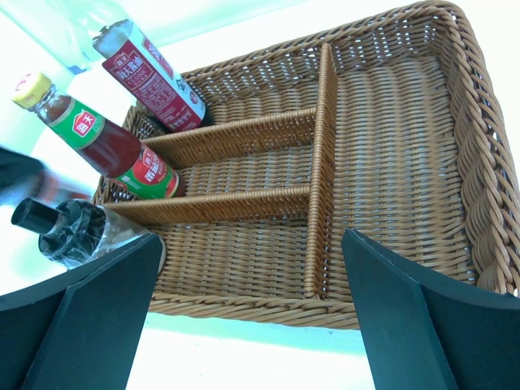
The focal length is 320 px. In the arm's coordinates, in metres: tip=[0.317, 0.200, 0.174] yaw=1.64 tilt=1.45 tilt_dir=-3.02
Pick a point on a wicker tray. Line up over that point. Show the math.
Wicker tray: at (423, 176)
Going straight down, the gripper lands at: (313, 291)
Offset right in the image ≈ 0.095 m
Offset up in the image ≈ 0.099 m
Image right, in the arm's axes = (cos(yaw), sin(yaw)) = (cos(1.64), sin(1.64)) = (-0.069, 0.998)
Image up, in the arm's axes = (-sin(yaw), cos(yaw)) = (-0.998, -0.069)
Move = offset right · image right + offset up · image up = 0.095 · (-0.069, 0.998) + 0.099 · (-0.998, -0.069) = (-0.105, 0.088) m
Target = tip + move = (0.317, 0.200) + (-0.105, 0.088) = (0.212, 0.288) m
Distance to move = √((-0.105)² + 0.088²) = 0.137 m
Lined up before the move (within 0.02 m)? 0.137 ≥ 0.02, so no
